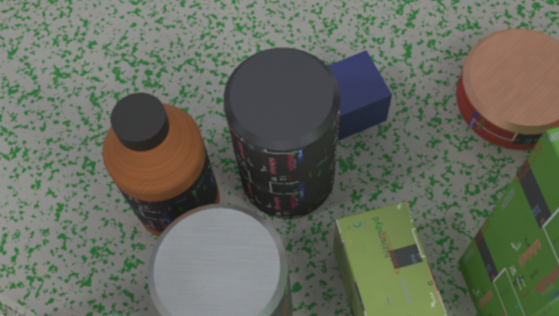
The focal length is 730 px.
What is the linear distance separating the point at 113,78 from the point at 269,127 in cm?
20.3

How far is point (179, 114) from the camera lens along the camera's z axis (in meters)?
0.433

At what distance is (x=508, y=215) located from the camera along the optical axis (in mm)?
373

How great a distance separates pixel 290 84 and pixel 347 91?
0.099 metres

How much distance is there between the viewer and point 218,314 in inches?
14.70

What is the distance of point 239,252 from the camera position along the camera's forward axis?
0.386m

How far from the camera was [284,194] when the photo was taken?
46.1cm

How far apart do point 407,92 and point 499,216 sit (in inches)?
7.05

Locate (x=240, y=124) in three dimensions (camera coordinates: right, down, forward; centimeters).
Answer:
(-2.1, -1.8, 40.4)

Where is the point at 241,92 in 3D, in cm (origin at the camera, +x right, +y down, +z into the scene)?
(-2.1, -3.7, 41.1)

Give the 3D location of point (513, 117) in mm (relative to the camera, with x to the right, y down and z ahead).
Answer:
(159, -28, 494)

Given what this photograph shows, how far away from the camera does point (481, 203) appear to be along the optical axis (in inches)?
19.97

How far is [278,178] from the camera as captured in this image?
1.436 feet

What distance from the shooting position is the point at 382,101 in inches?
19.80

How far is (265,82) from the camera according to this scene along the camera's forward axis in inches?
16.26

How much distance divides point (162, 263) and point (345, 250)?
110 mm
